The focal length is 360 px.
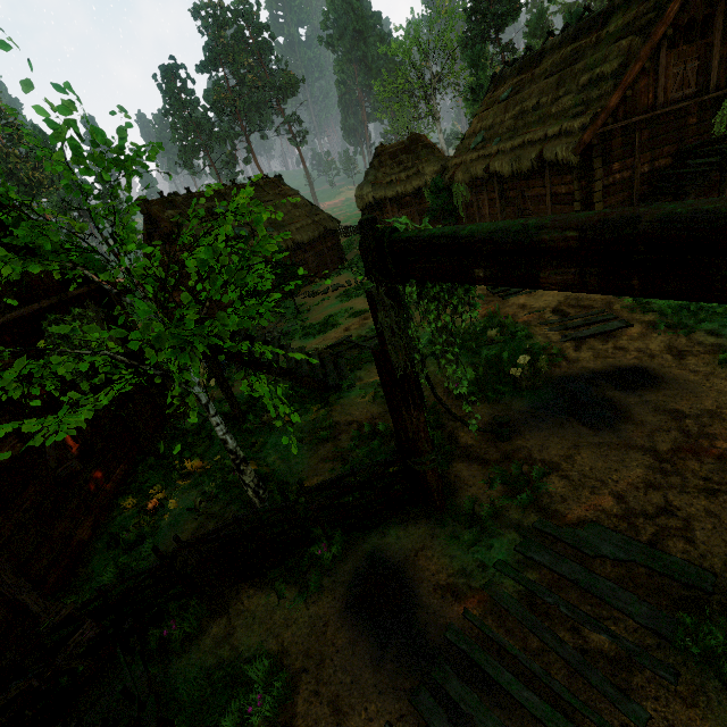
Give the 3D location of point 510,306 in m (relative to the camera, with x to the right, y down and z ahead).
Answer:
(4.11, -1.60, 10.16)

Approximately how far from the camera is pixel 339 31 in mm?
69812

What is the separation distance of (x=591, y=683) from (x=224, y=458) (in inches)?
246

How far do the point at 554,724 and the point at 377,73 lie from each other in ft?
297

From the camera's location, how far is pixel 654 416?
5.29 metres

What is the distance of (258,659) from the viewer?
371 centimetres

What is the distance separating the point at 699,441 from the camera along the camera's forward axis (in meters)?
4.71

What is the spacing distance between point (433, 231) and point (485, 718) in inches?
155

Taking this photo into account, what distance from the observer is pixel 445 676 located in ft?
10.7

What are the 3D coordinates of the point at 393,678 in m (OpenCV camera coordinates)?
(0.28, 2.90, 3.35)

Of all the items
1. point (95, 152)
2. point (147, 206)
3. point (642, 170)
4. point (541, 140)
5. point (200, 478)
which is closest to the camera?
point (95, 152)

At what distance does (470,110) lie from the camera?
1944 inches

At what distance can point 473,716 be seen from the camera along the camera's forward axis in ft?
9.78

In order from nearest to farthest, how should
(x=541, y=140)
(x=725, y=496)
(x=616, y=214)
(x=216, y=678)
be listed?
1. (x=616, y=214)
2. (x=216, y=678)
3. (x=725, y=496)
4. (x=541, y=140)

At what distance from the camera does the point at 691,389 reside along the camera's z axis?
5.53m

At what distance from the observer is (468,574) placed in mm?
4020

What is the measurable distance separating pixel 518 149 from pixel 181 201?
62.6 feet

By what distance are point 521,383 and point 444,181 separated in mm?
20417

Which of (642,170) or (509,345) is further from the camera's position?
(642,170)

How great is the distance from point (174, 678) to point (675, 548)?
5348 millimetres

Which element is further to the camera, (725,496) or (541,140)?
(541,140)

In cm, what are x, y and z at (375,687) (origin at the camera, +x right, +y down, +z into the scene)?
(11, 295, 330)
